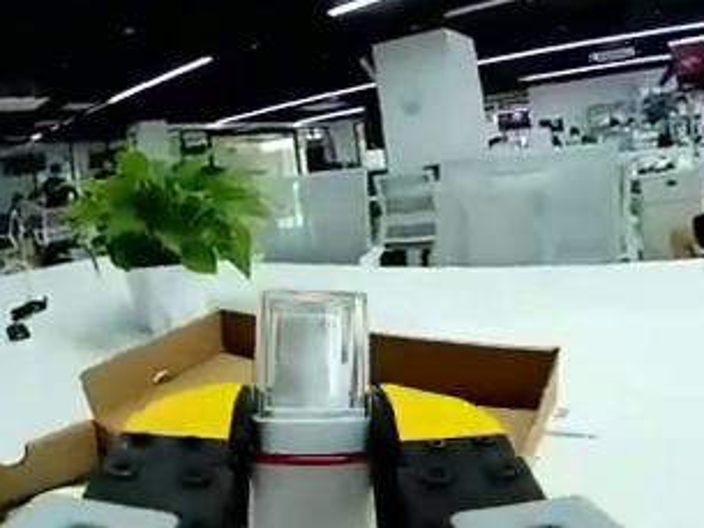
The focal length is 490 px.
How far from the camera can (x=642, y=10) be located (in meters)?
4.284

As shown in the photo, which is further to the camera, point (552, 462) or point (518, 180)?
point (518, 180)

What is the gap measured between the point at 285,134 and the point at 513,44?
110.10 inches

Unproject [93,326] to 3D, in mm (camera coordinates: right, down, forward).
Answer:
(-514, 146, 885)

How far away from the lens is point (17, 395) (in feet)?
1.794

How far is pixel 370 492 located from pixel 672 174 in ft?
9.610

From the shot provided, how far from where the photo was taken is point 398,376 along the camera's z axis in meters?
0.344

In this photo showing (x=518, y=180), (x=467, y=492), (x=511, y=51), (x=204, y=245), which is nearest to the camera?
(x=467, y=492)

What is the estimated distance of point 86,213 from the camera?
77.7 cm

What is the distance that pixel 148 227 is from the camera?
74.4cm

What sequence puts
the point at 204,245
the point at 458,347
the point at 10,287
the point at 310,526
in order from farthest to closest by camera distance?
the point at 10,287, the point at 204,245, the point at 458,347, the point at 310,526

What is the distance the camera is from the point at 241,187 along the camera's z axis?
82.1 cm

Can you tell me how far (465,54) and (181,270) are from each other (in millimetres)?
5209

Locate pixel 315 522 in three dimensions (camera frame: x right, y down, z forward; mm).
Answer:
(-7, 62, 104)

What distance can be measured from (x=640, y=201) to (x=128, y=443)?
9.728ft

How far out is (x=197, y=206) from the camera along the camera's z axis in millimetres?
781

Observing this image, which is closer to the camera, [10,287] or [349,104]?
[10,287]

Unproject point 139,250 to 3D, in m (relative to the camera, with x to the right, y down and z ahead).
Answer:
(-0.352, -0.014, 0.760)

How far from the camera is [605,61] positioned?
179.10 inches

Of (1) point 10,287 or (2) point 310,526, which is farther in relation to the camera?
(1) point 10,287

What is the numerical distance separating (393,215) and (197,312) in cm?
270.6

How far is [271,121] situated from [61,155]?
2441 millimetres

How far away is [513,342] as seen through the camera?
634 millimetres
